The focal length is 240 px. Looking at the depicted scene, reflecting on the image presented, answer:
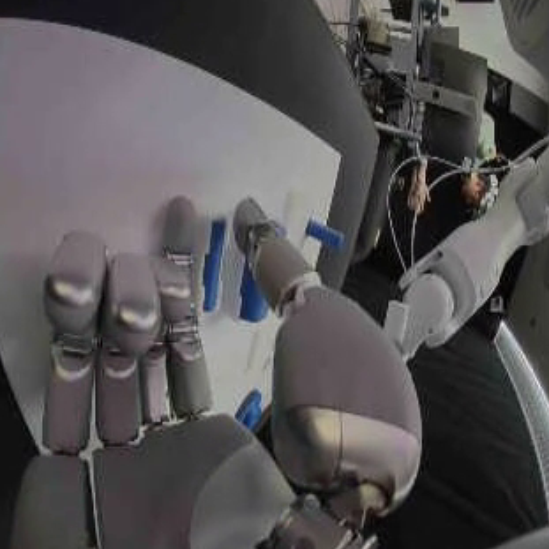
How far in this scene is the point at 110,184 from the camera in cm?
8.1

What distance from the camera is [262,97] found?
15.4 centimetres

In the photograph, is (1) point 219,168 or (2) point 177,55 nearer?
(2) point 177,55

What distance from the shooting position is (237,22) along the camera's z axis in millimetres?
112

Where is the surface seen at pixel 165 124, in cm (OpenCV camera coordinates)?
(-4.9, -5.8, 9.5)

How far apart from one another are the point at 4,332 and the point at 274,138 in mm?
194

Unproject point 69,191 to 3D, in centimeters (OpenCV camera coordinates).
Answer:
(-7.8, -2.7, 6.6)

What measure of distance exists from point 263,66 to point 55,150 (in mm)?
140

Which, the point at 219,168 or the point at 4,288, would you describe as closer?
the point at 4,288

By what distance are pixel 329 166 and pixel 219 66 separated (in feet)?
0.70

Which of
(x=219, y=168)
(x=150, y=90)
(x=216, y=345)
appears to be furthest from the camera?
(x=216, y=345)

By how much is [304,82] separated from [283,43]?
0.05 metres

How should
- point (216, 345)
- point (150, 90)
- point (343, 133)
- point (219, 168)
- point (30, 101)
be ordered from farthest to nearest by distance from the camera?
point (343, 133)
point (216, 345)
point (219, 168)
point (150, 90)
point (30, 101)

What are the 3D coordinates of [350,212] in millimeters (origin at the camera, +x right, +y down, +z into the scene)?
(170, -107, 515)

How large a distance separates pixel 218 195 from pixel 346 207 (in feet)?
1.25

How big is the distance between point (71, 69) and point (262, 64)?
0.409 feet

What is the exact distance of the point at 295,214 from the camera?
0.24 m

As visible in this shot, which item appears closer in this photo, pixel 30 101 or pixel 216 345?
pixel 30 101

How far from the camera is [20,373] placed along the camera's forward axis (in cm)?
6.0

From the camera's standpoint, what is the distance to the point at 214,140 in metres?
0.12

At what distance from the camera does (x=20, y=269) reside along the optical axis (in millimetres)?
54

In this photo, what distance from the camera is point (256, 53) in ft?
0.44

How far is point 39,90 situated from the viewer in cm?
4.4
